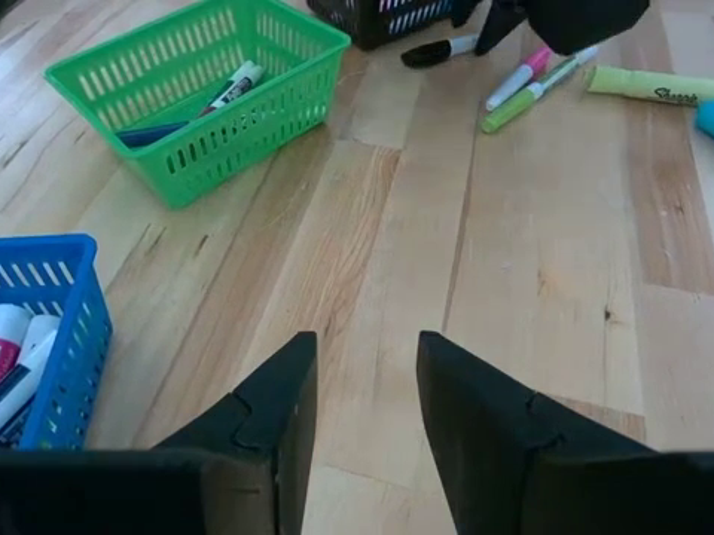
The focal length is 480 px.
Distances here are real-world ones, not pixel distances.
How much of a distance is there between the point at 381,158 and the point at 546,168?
102 millimetres

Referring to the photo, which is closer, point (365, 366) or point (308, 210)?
point (365, 366)

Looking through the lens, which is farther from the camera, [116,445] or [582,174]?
[582,174]

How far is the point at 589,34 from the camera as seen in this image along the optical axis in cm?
27.4

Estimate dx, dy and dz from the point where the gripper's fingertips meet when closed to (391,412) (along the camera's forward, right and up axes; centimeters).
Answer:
(10.2, 1.2, -4.3)

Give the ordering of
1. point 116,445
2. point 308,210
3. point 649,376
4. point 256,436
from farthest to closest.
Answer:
point 308,210 → point 649,376 → point 116,445 → point 256,436

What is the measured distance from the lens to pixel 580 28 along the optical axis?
0.271 metres

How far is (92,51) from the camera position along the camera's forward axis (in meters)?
0.284

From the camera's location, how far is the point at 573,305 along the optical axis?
24.6cm

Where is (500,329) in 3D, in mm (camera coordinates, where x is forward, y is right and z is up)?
(238, 69, -30)

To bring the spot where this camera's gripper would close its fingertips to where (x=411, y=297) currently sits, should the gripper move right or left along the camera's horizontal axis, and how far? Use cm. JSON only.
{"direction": "right", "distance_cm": 2.4}

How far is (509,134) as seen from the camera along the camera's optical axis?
324 millimetres

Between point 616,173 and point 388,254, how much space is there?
154 mm

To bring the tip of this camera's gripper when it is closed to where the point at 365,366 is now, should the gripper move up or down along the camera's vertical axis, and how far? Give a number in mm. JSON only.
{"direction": "down", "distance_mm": 26}

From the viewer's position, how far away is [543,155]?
0.312 m

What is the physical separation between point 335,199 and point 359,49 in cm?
16.6

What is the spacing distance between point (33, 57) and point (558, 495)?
1.591ft

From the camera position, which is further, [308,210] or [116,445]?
[308,210]

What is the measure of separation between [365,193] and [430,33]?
0.629 feet

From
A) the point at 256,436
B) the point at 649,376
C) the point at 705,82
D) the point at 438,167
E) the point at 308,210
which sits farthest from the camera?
the point at 705,82

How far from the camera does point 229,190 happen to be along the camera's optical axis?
0.292 meters

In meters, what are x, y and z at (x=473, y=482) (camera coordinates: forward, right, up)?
(0.077, 0.018, -0.034)

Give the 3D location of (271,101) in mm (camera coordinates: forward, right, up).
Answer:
(279, -50, 97)

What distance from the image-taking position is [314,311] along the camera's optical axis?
0.242m

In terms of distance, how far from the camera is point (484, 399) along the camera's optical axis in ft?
0.243

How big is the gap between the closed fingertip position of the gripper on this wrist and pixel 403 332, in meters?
0.128

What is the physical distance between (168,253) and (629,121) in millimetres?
308
